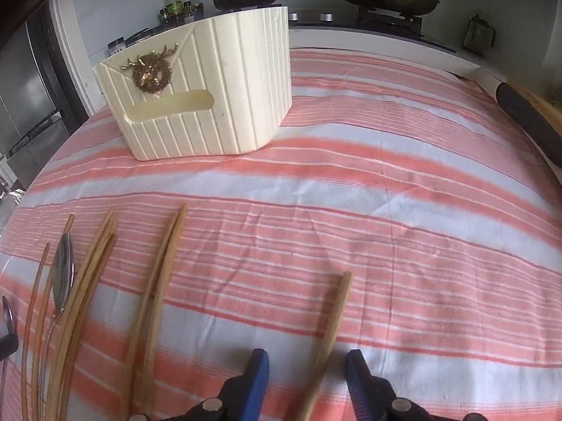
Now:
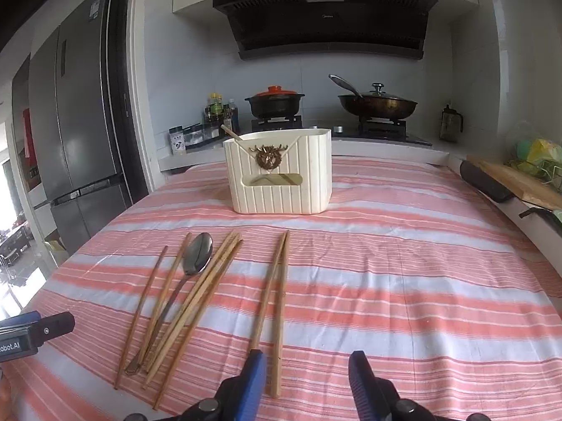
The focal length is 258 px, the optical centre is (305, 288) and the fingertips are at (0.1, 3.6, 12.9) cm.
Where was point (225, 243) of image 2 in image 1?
[94, 244]
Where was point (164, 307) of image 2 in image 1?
[41, 372]
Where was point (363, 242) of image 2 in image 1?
[320, 236]
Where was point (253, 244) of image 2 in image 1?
[129, 242]
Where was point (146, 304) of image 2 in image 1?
[28, 363]
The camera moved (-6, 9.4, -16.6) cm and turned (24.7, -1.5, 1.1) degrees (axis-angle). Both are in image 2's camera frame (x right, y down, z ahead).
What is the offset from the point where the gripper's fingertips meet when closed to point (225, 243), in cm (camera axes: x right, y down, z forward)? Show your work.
Match in image 1: (94, 244)
Lens distortion: too large to triangulate
Estimated depth ≈ 32.4 cm
Right of the camera ≈ -10.6 cm
Down from the camera ≈ -5.9 cm
Offset = (right, down, depth) − fingertips = (-10.6, -5.9, 32.4) − (0.1, 3.6, 12.9) = (-10.7, -9.5, 19.5) cm
Between the fingers? no
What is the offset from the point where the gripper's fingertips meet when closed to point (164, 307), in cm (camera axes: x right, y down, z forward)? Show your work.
Match in image 1: (41, 372)
Lens distortion: too large to triangulate
Estimated depth ≈ 24.2 cm
Right of the camera ≈ -14.9 cm
Down from the camera ≈ 2.0 cm
Offset = (right, down, depth) − fingertips = (-14.9, 2.0, 24.2) − (0.1, 3.6, 12.9) = (-15.0, -1.6, 11.3) cm
Between the fingers? no
